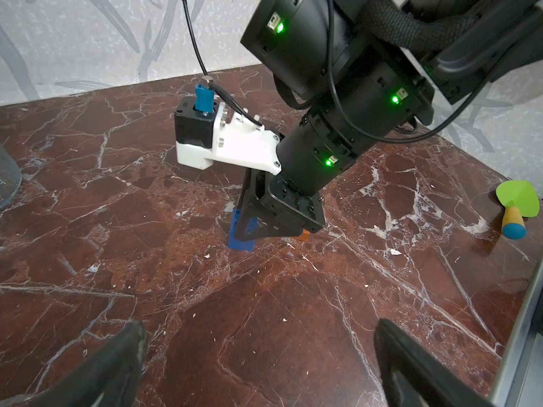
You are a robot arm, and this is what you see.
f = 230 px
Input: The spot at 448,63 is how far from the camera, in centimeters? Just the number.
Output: 12.7
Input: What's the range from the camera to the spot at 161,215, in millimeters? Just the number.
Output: 301
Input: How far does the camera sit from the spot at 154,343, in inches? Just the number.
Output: 8.5
